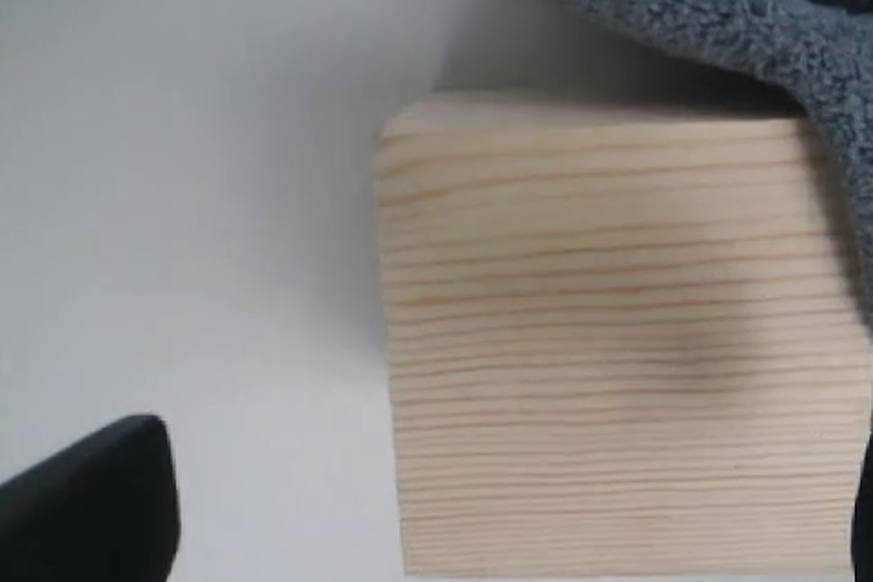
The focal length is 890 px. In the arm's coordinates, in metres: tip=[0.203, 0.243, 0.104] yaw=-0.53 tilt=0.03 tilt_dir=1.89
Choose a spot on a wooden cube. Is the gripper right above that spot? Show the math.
Wooden cube: at (625, 358)
Where the gripper would land: (516, 416)
Gap right in the picture ≈ 0.018 m
Gap up in the picture ≈ 0.011 m
Picture right, in the arm's axes = (cos(yaw), sin(yaw)) = (cos(-0.53), sin(-0.53)) = (0.863, -0.506)
Picture up, in the arm's axes = (-sin(yaw), cos(yaw)) = (0.506, 0.863)
Move = gap right × picture right + gap up × picture up = 0.018 × (0.863, -0.506) + 0.011 × (0.506, 0.863) = (0.021, 0.000) m
Target = tip + move = (0.203, 0.243) + (0.021, 0.000) = (0.224, 0.243) m
Distance to move = √(0.021² + 0.000²) = 0.021 m
Lined up (within 0.02 m)? 0.021 ≥ 0.02, so no
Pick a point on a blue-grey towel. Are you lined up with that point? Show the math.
Blue-grey towel: at (868, 26)
Where the gripper would land: (516, 416)
Gap right in the picture ≈ 0.052 m
Gap up in the picture ≈ 0.063 m
Picture right, in the arm's axes = (cos(yaw), sin(yaw)) = (cos(-0.53), sin(-0.53)) = (0.863, -0.506)
Picture up, in the arm's axes = (-sin(yaw), cos(yaw)) = (0.506, 0.863)
Move = gap right × picture right + gap up × picture up = 0.052 × (0.863, -0.506) + 0.063 × (0.506, 0.863) = (0.077, 0.028) m
Target = tip + move = (0.203, 0.243) + (0.077, 0.028) = (0.280, 0.271) m
Distance to move = √(0.077² + 0.028²) = 0.082 m
Lined up (within 0.02 m)? 0.082 ≥ 0.02, so no
